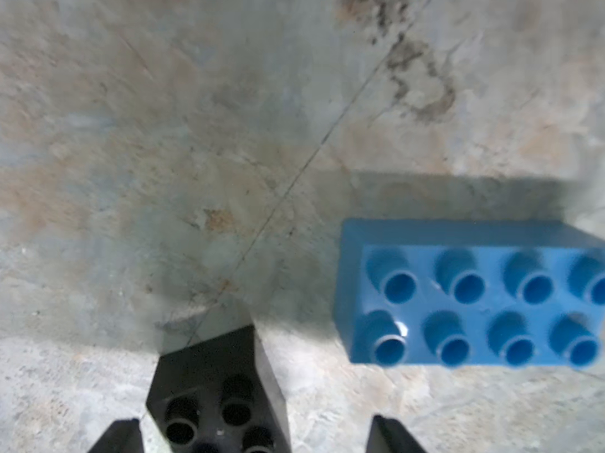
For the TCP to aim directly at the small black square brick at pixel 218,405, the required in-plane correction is 1 cm to the left and 0 cm up.
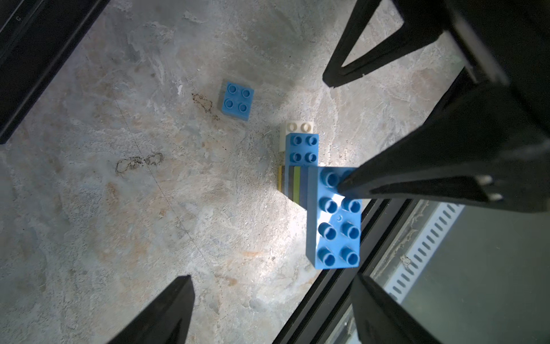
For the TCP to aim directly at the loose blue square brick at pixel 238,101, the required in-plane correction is 4 cm to the left and 6 cm up.
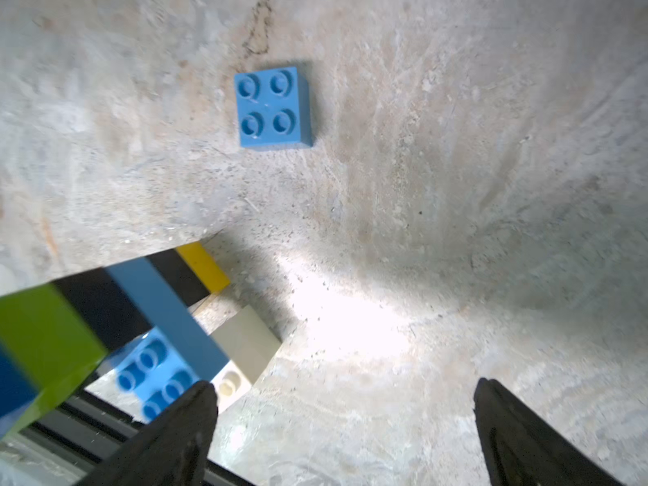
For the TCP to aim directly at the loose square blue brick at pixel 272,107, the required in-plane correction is 3 cm to the left and 8 cm up.
